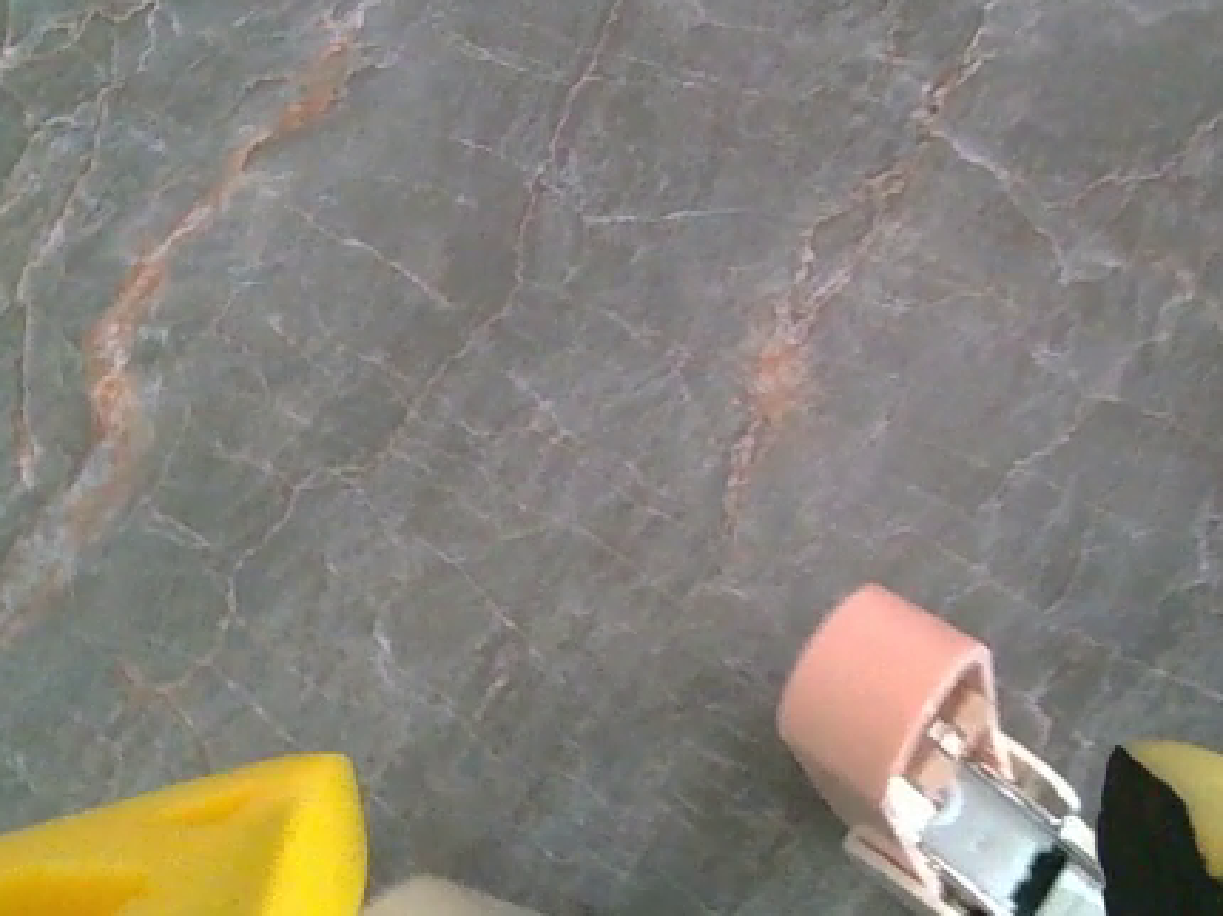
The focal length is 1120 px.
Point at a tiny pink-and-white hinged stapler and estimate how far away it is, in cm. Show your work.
Pixel: (976, 834)
Endpoints: (895, 892), (1067, 786)
Span in the image = sqrt((1067 - 895)^2 + (892 - 786)^2) = 202 px
True span: about 3.0 cm
Distance = focal length * true span / span in the image = 1120 * 3.0 / 202 = 16.6 cm
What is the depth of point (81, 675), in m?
0.17
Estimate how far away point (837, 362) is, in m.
0.20
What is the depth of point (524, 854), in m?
0.17
